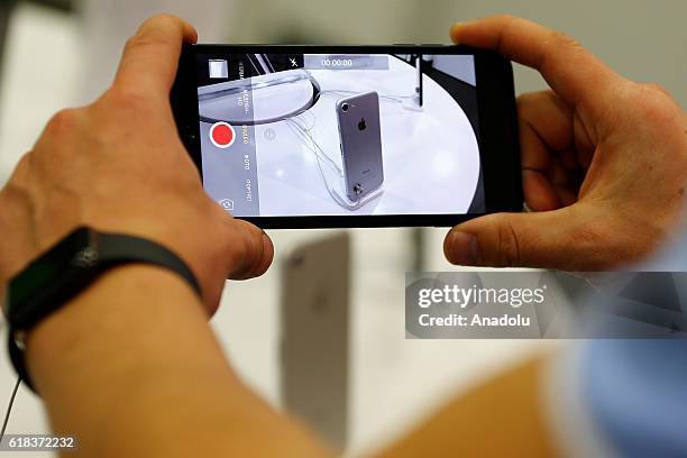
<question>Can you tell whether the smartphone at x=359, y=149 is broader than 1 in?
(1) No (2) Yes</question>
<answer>(2) Yes</answer>
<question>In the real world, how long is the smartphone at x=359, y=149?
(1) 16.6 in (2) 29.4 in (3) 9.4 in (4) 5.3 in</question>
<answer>(4) 5.3 in</answer>
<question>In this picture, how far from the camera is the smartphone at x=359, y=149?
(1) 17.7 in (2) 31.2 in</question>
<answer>(1) 17.7 in</answer>
